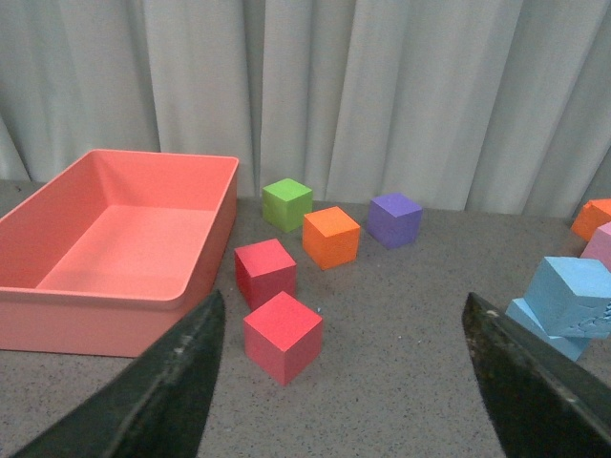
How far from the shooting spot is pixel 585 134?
2.143 ft

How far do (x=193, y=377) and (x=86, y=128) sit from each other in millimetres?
740

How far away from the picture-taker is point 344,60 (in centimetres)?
60.2

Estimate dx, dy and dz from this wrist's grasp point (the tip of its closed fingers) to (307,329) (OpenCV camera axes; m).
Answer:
(-0.006, 0.074, 0.280)

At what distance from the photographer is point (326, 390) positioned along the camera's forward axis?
15.39 inches

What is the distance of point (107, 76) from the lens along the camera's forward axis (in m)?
0.609

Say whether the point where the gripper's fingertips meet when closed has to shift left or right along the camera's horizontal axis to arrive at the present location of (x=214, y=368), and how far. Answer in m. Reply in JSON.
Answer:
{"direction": "left", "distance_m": 0.030}

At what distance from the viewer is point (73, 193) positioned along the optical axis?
566 mm

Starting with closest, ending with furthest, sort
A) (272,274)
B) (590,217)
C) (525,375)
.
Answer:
(525,375) → (272,274) → (590,217)

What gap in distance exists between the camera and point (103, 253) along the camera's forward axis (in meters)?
0.558

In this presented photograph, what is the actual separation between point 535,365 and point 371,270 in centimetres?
49.1

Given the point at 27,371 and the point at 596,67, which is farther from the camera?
the point at 596,67

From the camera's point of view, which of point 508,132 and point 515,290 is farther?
point 508,132

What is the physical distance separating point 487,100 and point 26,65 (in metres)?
0.759

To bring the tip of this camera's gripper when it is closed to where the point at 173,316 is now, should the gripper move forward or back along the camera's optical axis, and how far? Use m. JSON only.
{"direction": "forward", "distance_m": 0.259}

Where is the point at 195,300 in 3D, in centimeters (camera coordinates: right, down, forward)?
(-11.8, 7.0, 41.0)

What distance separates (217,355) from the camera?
0.092m

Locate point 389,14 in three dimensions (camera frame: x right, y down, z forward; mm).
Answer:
(121, -316, 542)

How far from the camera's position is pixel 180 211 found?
664mm

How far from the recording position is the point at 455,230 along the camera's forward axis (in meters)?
0.667

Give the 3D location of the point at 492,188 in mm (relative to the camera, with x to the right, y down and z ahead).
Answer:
(353, -87, 714)

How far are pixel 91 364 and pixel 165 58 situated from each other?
45.6 cm

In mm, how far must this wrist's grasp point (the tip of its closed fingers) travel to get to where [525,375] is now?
44

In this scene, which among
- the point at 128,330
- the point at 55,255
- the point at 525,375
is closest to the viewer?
the point at 525,375

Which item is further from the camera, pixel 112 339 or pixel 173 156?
pixel 173 156

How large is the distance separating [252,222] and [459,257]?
34.2 cm

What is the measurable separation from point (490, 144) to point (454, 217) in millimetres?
142
